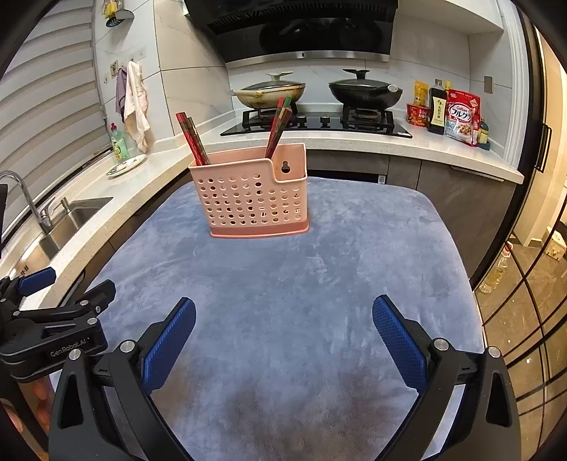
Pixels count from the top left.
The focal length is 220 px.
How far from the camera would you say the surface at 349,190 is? 19.6 in
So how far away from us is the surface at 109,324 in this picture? 10.2 in
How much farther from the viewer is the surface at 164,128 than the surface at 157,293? 16.9 in
